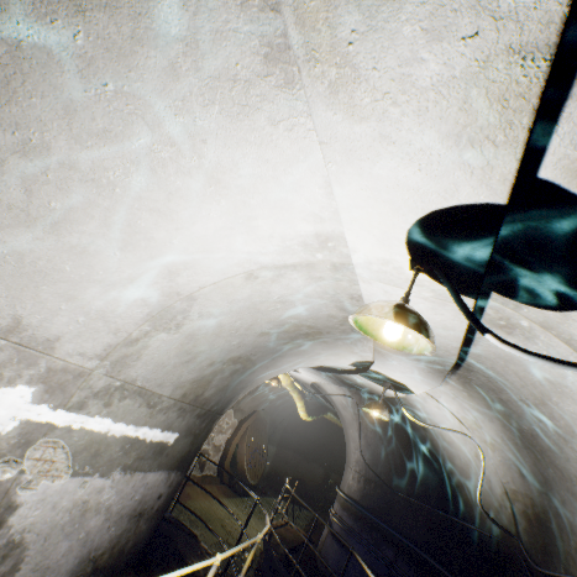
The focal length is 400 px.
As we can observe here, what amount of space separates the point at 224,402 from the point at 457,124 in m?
4.82

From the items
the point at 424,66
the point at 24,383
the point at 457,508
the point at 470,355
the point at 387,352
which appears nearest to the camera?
the point at 424,66

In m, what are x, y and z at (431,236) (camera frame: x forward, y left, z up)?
(2.09, -0.74, 0.26)

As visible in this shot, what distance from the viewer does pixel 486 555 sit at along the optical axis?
5410mm

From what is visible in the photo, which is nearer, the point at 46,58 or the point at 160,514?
the point at 46,58

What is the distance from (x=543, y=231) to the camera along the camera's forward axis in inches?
71.7

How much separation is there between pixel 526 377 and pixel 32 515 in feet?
14.0

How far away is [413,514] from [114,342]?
6735 millimetres

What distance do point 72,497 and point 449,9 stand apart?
4446 mm

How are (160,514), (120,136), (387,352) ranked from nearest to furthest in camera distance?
(120,136) < (387,352) < (160,514)

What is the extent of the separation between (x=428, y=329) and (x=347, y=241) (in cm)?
81

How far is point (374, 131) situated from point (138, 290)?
7.06ft

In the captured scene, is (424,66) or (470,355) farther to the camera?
(470,355)

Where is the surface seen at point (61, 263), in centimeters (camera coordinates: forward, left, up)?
(249, 146, 15)

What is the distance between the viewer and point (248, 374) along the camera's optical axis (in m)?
5.31

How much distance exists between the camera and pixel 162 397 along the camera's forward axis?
4181 mm

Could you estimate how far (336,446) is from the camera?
791 inches

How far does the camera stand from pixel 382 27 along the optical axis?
4.08ft

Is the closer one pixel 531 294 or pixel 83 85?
pixel 83 85

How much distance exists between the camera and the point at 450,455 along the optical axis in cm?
636

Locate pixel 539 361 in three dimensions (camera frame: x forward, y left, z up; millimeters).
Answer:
(1873, -1170, -346)

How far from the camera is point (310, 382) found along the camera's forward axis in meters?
10.5

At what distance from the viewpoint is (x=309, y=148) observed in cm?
204
